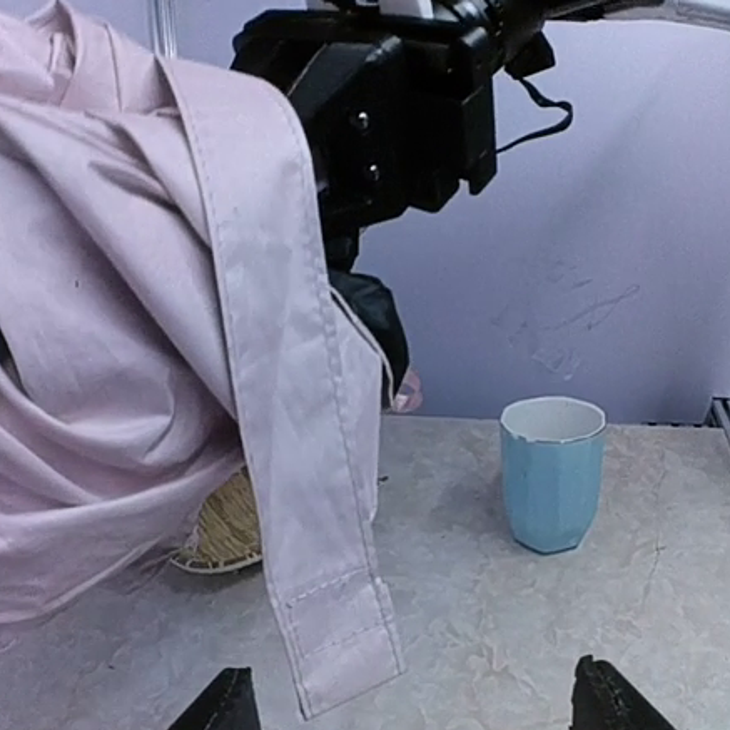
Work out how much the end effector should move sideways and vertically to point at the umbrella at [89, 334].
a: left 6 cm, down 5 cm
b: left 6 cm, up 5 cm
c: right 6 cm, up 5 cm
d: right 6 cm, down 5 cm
b
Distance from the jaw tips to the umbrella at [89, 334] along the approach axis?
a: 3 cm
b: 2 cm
a
